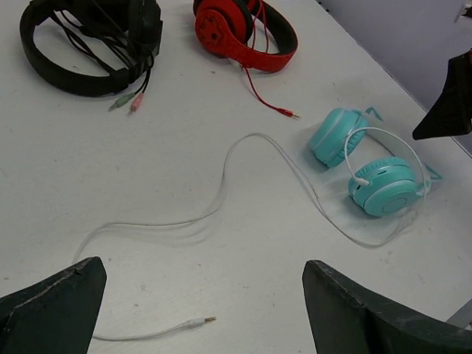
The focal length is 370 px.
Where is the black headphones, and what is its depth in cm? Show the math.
Location: (127, 25)
Endpoints: (23, 48), (158, 48)
Apparent size = 158 - 23 = 135 px
Physical size ≈ 16.8 cm
Distance = focal length · physical size / apparent size = 370 · 16.8 / 135 = 46.0 cm
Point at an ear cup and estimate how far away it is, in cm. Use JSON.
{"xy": [392, 190], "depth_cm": 45.6}
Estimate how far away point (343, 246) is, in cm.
47.2
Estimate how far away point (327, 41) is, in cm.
73.4
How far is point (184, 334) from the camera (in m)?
0.358
